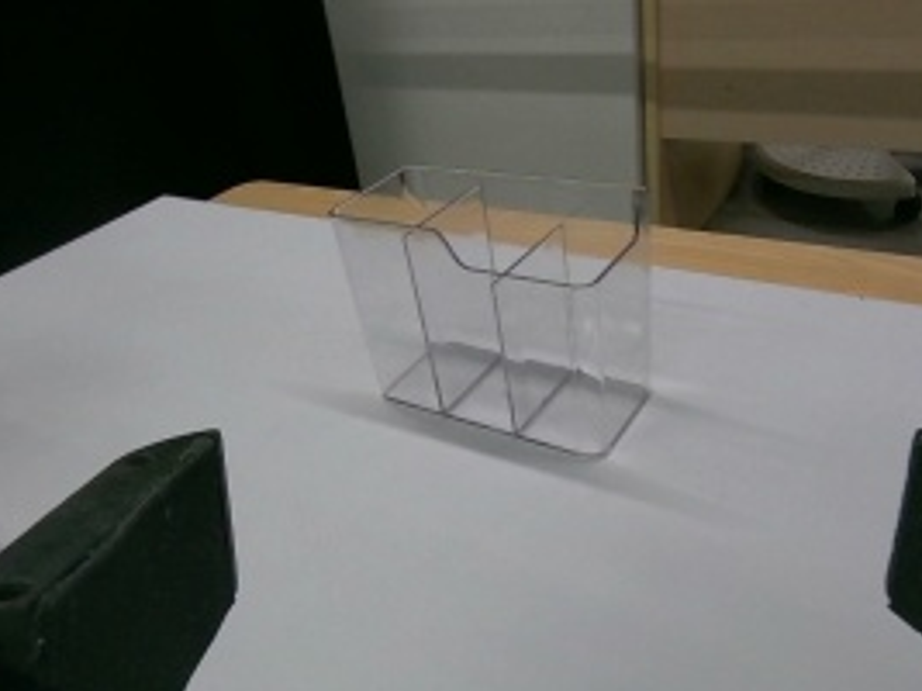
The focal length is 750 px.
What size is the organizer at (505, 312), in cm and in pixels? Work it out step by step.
Real size: about 13.3 cm
Edges: (356, 299), (649, 325)
Apparent size = sqrt((649 - 356)^2 + (325 - 299)^2) = 294 px
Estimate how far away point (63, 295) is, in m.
0.550
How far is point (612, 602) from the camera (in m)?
0.267
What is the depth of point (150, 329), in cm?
48.7
